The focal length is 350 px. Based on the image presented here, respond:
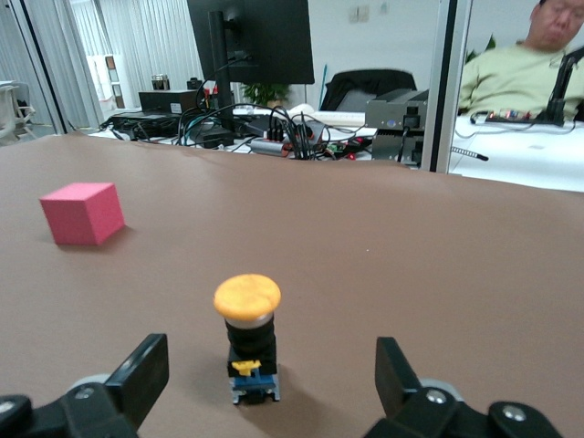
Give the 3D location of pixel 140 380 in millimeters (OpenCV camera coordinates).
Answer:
(-55, 55, 124)

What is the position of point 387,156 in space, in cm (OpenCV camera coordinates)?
(18.4, -13.2, 70.4)

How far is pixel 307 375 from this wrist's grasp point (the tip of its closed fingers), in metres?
0.085

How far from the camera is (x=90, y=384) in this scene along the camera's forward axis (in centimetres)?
10.7

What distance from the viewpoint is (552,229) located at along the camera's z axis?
406mm

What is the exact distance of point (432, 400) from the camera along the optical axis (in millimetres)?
102

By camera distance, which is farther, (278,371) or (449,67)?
(449,67)

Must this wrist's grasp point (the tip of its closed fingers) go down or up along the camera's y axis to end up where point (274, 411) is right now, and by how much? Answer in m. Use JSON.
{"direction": "down", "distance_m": 0.052}

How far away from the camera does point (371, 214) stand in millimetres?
466

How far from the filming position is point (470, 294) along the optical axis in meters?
0.308

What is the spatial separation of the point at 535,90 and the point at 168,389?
1.681 metres

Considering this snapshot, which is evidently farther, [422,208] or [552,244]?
[422,208]

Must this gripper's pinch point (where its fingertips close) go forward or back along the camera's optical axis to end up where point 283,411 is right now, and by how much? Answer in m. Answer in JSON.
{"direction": "forward", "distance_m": 0.048}

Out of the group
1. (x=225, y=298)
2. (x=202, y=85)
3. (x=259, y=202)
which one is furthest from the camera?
(x=202, y=85)

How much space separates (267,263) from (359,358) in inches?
6.00

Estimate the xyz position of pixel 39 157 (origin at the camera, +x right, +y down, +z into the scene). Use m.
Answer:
(-0.634, -0.163, 0.871)

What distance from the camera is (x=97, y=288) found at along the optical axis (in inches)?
13.39

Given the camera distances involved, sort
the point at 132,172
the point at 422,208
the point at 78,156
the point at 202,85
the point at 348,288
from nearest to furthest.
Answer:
the point at 348,288, the point at 422,208, the point at 132,172, the point at 78,156, the point at 202,85

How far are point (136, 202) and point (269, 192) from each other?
8.21 inches

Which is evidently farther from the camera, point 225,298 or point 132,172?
point 132,172

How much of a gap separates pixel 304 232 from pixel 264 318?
247 millimetres

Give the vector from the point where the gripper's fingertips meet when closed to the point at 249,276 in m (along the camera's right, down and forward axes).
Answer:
(-0.017, -0.030, 0.049)

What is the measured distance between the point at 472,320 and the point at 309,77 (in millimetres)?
775

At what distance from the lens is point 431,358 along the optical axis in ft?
0.806

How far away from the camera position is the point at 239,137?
1016mm

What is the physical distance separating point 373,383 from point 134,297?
0.225 metres

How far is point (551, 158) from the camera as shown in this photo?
0.706 m
